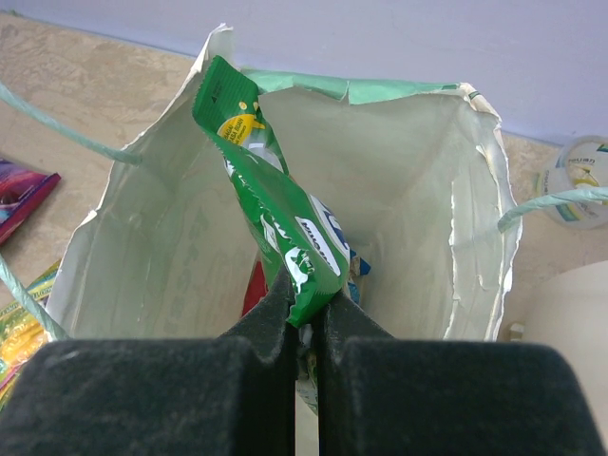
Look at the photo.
How far away does point column 522, row 268 sit from the point where this was shot? The distance between the lens and point column 522, row 268 is 407 millimetres.
How far away does point column 484, row 194 sit from the point where this was shot? The distance between the lens and point column 484, row 194 is 166 millimetres.
How far away does point column 5, row 317 sit from the point where this was shot? The distance between the lens and point column 5, row 317 is 336 millimetres.
How far away does point column 515, row 196 sit from the point where this was shot? The distance between the lens and point column 515, row 196 is 437 millimetres.
How far away does point column 531, row 337 sit from the point where this was shot? The distance between the lens and point column 531, row 337 is 336 millimetres.
